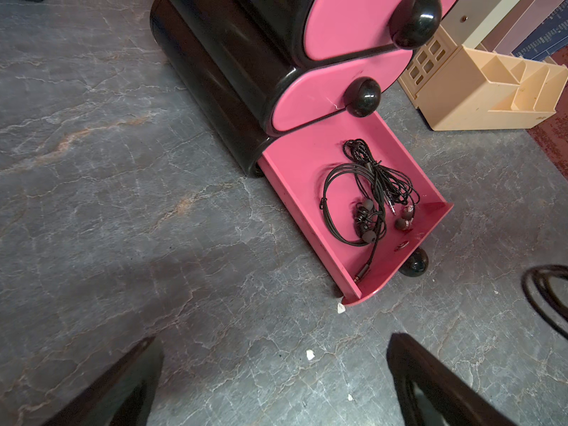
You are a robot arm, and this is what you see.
| more distant of the point at 547,388 / the point at 378,362 | point at 547,388 |
